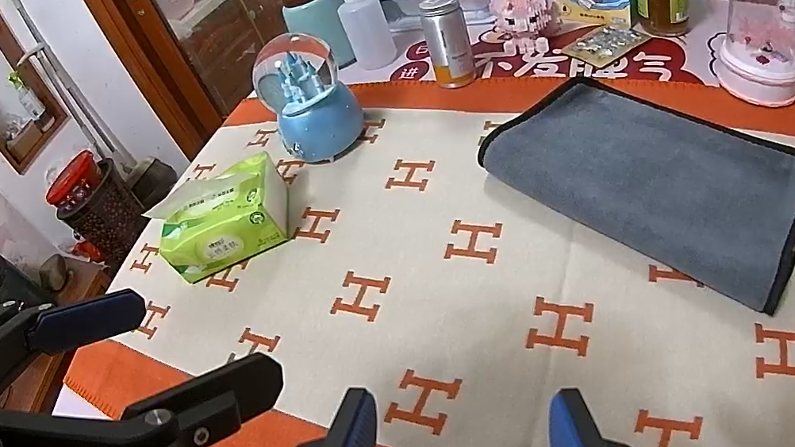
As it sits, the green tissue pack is 7.4 centimeters tall.
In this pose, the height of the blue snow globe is 13.7 centimeters.
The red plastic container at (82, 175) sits 113.4 centimeters from the camera.
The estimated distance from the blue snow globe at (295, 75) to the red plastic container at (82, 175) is 117.4 centimeters.
